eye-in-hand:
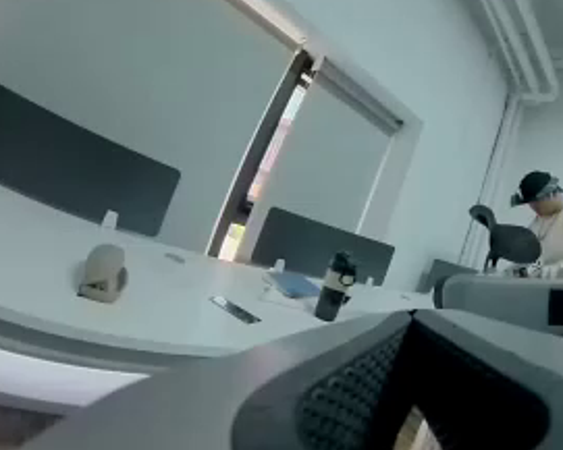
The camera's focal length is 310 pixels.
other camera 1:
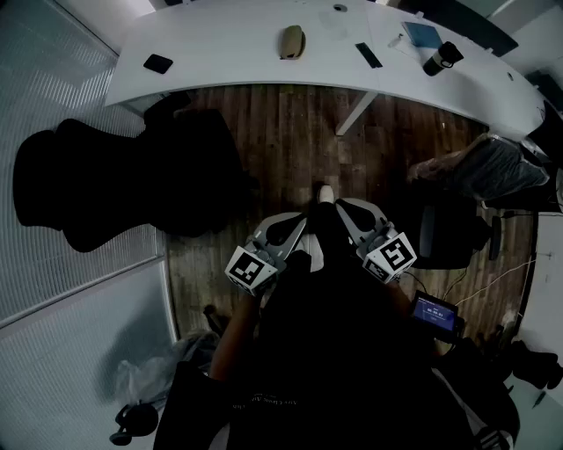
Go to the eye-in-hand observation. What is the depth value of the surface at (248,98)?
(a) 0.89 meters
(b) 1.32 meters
(b) 1.32 meters
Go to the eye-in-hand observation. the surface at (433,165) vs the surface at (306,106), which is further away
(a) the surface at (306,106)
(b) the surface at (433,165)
(b) the surface at (433,165)
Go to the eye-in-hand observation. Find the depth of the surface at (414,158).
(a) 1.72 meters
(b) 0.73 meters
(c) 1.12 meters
(a) 1.72 meters
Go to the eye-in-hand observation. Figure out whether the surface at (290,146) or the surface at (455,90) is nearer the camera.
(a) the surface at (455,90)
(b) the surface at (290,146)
(b) the surface at (290,146)
